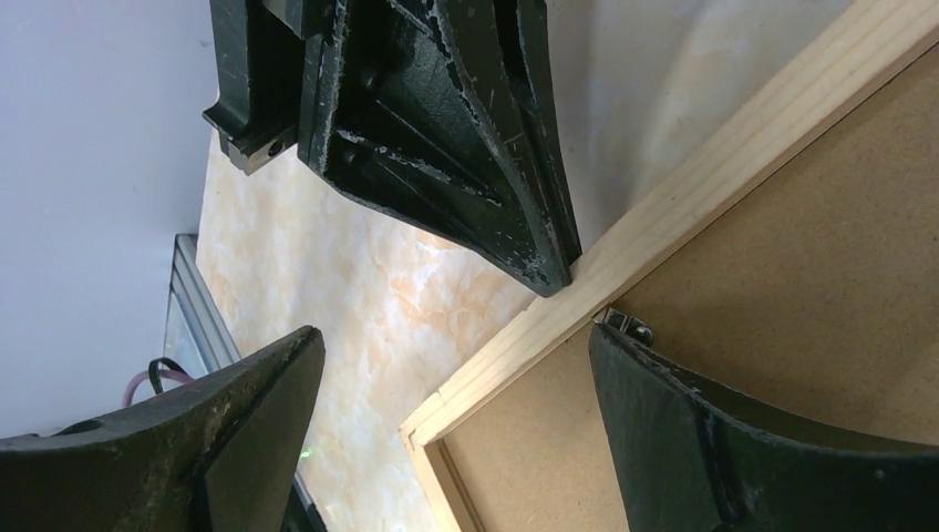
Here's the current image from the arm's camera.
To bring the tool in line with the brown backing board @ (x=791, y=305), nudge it right.
